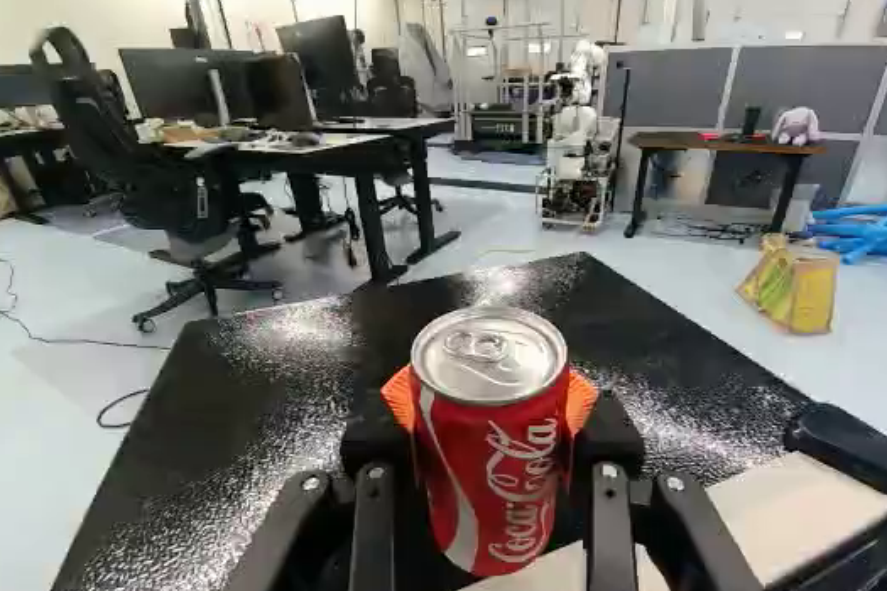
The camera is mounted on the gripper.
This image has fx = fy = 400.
width of the red drink can @ (502, 478) in scene (inches): 1.9
